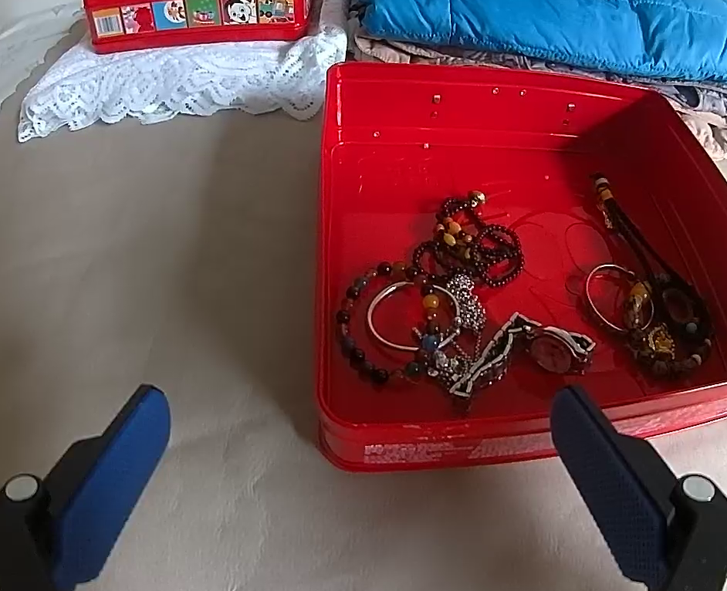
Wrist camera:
Give me the depth of the point at <317, 340>. In inches, please.
Answer: 6.7 inches
What is the Euclidean distance between the point at <616, 69> and the point at <572, 494>? In inches, please.
Answer: 13.6 inches
Tell me the distance between the point at <317, 340> and the point at <451, 267>. In inches, please.
Answer: 4.8 inches
Please report the distance between the lens and the point at <86, 302>. In inches, please.
Answer: 9.9 inches
Work out how far the point at <451, 267> is from the camera's viewpoint. In inches, please.
Answer: 10.5 inches
